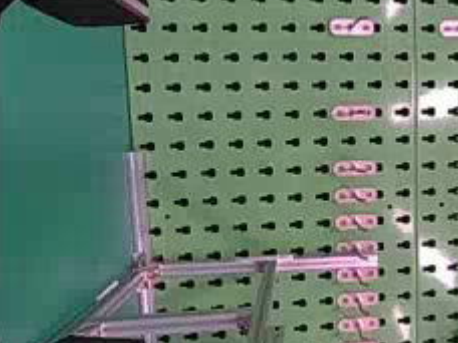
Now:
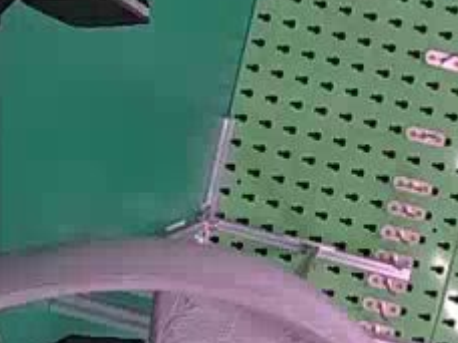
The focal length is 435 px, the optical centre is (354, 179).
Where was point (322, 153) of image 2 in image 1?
[249, 160]
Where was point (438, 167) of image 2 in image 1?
[376, 141]
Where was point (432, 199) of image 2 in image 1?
[379, 176]
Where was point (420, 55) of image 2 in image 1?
[325, 27]
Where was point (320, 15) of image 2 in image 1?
[202, 9]
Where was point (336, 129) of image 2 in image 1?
[257, 130]
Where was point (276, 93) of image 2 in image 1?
[178, 109]
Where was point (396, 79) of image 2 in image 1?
[306, 60]
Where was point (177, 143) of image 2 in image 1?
[76, 201]
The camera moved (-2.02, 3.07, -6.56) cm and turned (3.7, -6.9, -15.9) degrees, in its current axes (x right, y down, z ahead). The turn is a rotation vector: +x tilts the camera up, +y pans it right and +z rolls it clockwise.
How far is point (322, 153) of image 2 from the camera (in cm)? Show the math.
Same point in image 1: (249, 160)
Lens distortion: small
With the camera's turn undone = (249, 160) rotated by (-3.7, 6.9, 15.9) degrees = (308, 168)
Shift in y = 168 − 153 = 15 px
Pixels from centre = 168 − 179 = -11 px
Depth = (focal length × move down − pixels from centre × move ahead) / shift = (435 × 3.07 − (-11) × (-6.56)) / 15 = (1335.45 − 72.16) / 15 = 1263.29 / 15 = 84.2 cm
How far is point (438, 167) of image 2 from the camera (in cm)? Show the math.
Same point in image 1: (376, 141)
Lens distortion: small
With the camera's turn undone = (376, 141) rotated by (-3.7, 6.9, 15.9) degrees = (434, 183)
Shift in y = 183 − 167 = 16 px
Pixels from centre = 183 − 179 = 4 px
Depth = (focal length × move down − pixels from centre × move ahead) / shift = (435 × 3.07 − 4 × (-6.56)) / 16 = (1335.45 − (-26.24)) / 16 = 1361.69 / 16 = 85.1 cm
